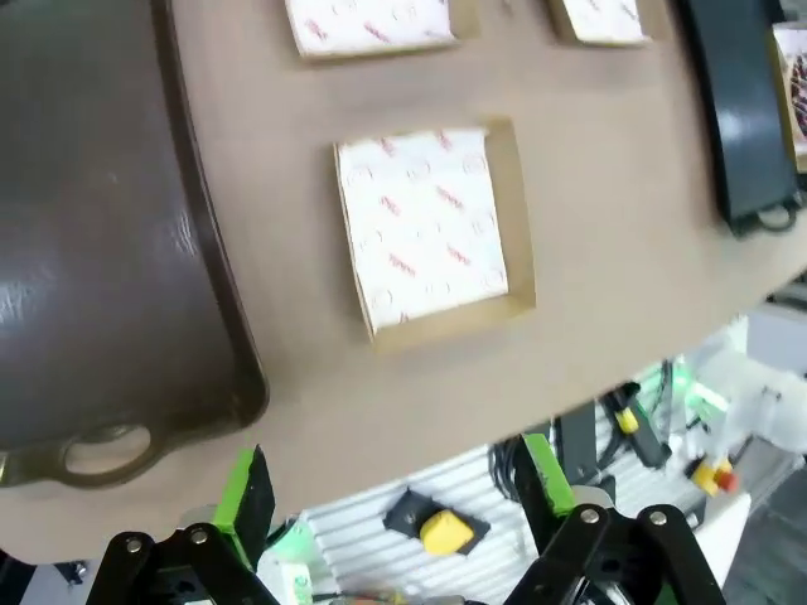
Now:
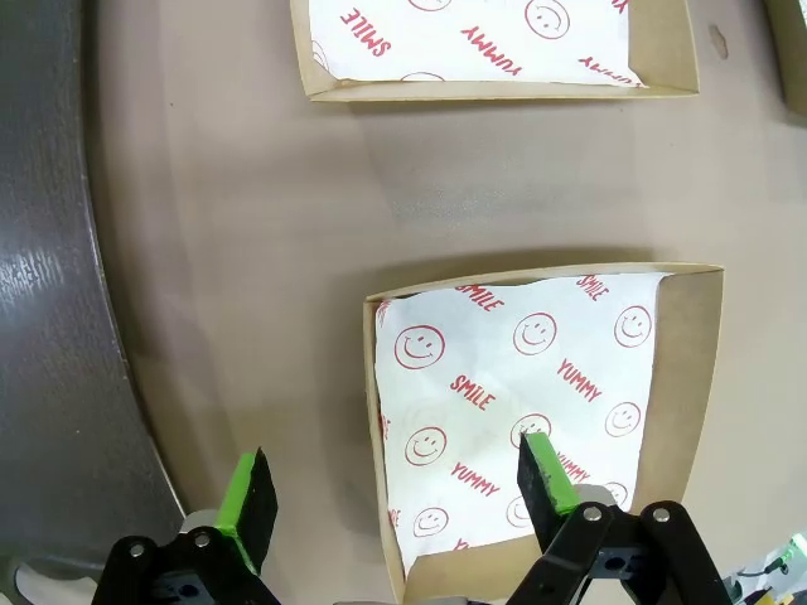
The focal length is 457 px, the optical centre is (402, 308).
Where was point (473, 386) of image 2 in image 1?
[391, 203]
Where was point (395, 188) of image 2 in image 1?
[337, 102]
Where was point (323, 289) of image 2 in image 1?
[305, 155]
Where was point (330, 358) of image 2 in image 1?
[311, 193]
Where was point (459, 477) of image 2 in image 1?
[393, 264]
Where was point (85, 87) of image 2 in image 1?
[159, 60]
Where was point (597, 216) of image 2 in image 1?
[442, 107]
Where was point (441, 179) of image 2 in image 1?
[359, 96]
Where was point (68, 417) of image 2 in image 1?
[141, 263]
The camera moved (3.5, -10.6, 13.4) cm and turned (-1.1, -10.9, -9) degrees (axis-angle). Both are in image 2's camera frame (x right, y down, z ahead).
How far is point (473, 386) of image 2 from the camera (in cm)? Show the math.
In image 1: (391, 203)
Lens distortion: small
With the camera's turn undone = (391, 203) rotated by (1.1, 10.9, 9) degrees = (496, 198)
Shift in y = 198 - 386 = -188 px
Pixels from centre = 198 - 308 = -110 px
Depth = (focal length × move down - pixels from centre × move ahead) / shift = (457 × (-10.6) - (-110) × 13.4) / (-188) = (-4844.2 - (-1474)) / (-188) = -3370.2 / (-188) = 17.9 cm
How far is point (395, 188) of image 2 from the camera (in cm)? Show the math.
In image 1: (337, 102)
Lens distortion: too large to triangulate
Depth ≈ 15.3 cm
